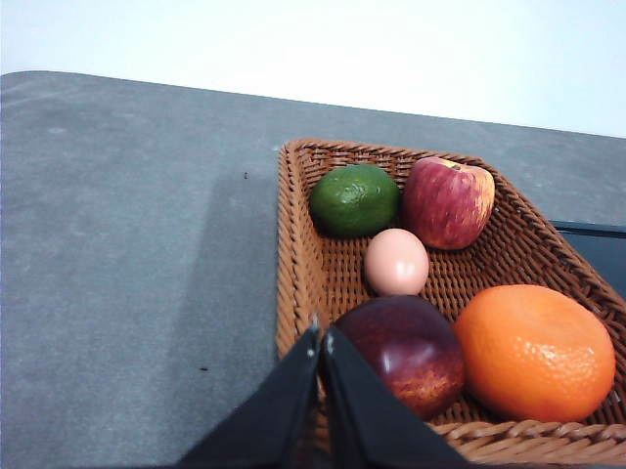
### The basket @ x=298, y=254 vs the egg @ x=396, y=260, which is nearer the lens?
Of the basket @ x=298, y=254 and the egg @ x=396, y=260, the shallower in depth is the basket.

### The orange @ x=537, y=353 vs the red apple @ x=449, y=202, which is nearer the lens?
Of the orange @ x=537, y=353 and the red apple @ x=449, y=202, the shallower in depth is the orange.

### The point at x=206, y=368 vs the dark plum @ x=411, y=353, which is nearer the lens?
Of the point at x=206, y=368 and the dark plum @ x=411, y=353, the shallower in depth is the dark plum @ x=411, y=353.

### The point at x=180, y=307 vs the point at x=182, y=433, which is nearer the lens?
Of the point at x=180, y=307 and the point at x=182, y=433, the shallower in depth is the point at x=182, y=433.

